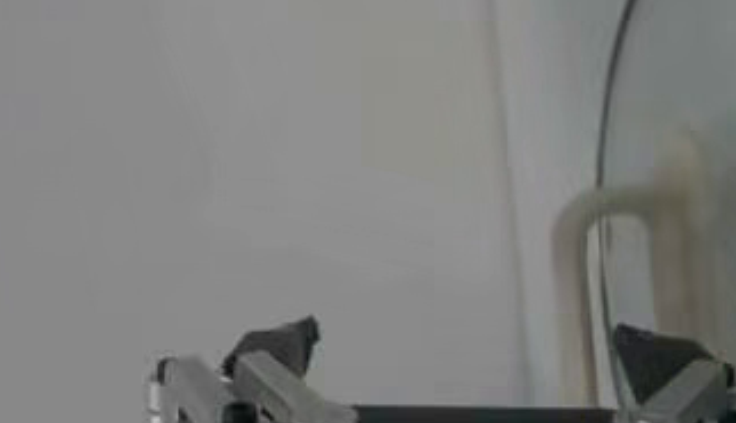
Q: i need the depth for the point at column 83, row 268
A: The camera is 557 millimetres from the point at column 83, row 268.
Q: What's the camera depth reading for the point at column 332, row 78?
A: I'd say 567 millimetres.
Q: Which is farther from the spot the photo was taken from, the point at column 730, row 197 or the point at column 529, row 293?
A: the point at column 529, row 293
Q: Please estimate how far the point at column 83, row 268 lies from the point at column 730, row 197.
A: ~448 millimetres
Q: At what distance from the camera does the point at column 387, row 163 appear?
A: Depth: 568 millimetres.
Q: Tell me how far into the scene the point at column 499, row 138 sits, measured from the camera.
A: 565 millimetres from the camera.
Q: How far off is the point at column 209, row 204 from whoever took this picture?
A: The point at column 209, row 204 sits about 562 millimetres away.
